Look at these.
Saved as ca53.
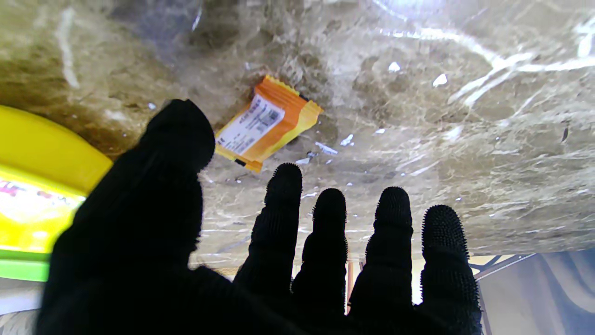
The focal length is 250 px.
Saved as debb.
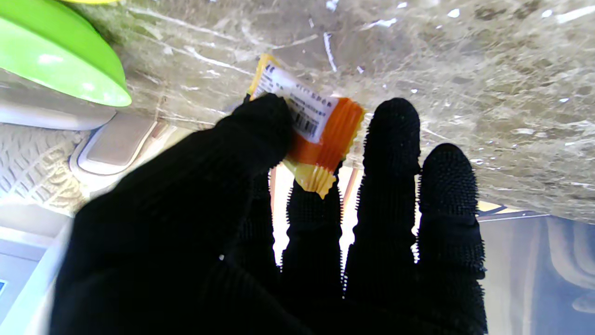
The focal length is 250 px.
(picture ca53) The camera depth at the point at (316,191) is 9 in.
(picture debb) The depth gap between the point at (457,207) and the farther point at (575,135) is 4 in.
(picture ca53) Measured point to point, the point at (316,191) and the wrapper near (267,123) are 4 in apart.
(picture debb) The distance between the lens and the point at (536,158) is 10 in.
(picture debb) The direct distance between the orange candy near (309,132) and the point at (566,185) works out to 15 in.
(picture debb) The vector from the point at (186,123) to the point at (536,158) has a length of 20 in.
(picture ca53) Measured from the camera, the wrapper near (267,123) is 5 in away.
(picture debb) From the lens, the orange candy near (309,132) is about 4 in away.
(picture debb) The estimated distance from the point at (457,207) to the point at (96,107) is 25 in.
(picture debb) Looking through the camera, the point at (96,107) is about 20 in away.
